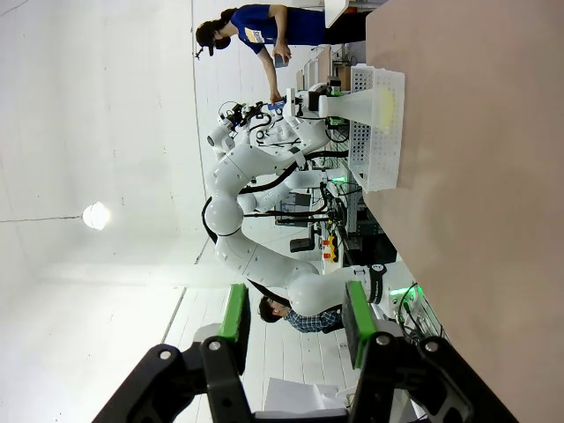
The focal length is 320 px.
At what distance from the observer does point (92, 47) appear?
3304 mm

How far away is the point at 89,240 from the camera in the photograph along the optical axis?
4.273 metres

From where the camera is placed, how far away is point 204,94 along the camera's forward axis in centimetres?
379.9

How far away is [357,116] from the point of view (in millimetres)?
731

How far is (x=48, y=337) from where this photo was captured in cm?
251.0

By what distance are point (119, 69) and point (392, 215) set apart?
415.9cm

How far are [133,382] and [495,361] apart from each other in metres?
0.432

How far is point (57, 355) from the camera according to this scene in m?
2.334

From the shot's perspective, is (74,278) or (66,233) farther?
(66,233)

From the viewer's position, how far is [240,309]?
0.413 feet

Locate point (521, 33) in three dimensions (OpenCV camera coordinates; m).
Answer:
(0.270, -0.210, 0.243)

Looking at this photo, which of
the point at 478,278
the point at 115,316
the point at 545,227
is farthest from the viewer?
the point at 115,316

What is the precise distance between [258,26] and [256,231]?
123.31 inches

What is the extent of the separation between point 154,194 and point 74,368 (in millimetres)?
2674

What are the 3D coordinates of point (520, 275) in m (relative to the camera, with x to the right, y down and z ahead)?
(0.278, 0.067, 0.298)

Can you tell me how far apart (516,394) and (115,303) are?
3669 mm

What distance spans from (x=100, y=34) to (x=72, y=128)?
1.364 metres

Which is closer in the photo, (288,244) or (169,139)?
(169,139)

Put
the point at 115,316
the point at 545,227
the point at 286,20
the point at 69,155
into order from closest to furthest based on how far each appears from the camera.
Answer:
the point at 545,227, the point at 286,20, the point at 115,316, the point at 69,155

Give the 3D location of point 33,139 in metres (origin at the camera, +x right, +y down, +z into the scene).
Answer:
(-3.345, -1.052, 3.255)

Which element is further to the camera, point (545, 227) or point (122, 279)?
point (122, 279)

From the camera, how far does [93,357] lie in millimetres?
2423

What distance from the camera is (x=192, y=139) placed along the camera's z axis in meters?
4.038
